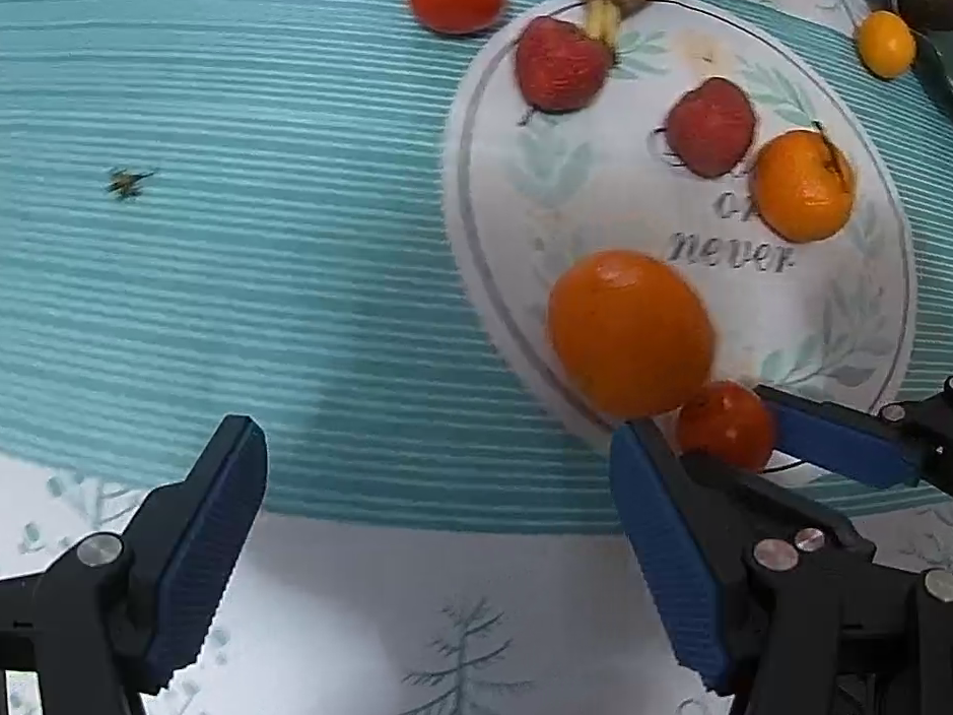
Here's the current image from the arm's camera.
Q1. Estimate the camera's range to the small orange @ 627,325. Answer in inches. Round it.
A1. Its depth is about 6 in.

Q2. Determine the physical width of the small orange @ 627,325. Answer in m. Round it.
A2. Something like 0.04 m.

